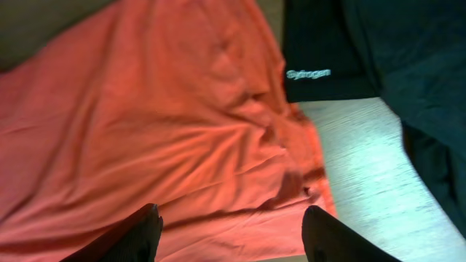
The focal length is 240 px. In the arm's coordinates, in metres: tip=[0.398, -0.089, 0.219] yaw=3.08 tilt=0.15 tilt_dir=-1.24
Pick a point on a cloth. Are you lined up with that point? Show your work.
Cloth: pixel (149, 118)
Spot straight below the gripper: (241, 107)
Offset right in the picture ≈ -0.126 m
Offset up in the picture ≈ -0.018 m
Picture right, in the arm's axes = (cos(yaw), sin(yaw)) = (cos(3.08), sin(3.08)) = (-0.998, 0.062)
Picture up, in the arm's axes = (-sin(yaw), cos(yaw)) = (-0.062, -0.998)
Move = offset right × picture right + offset up × picture up = -0.126 × (-0.998, 0.062) + (-0.018) × (-0.062, -0.998) = (0.127, 0.010) m
New position = tip + move = (0.398, -0.089) + (0.127, 0.010) = (0.525, -0.079) m
Length of the move = √(0.127² + 0.010²) = 0.127 m
Lined up (within 0.02 m)? 0.127 ≥ 0.02, so no
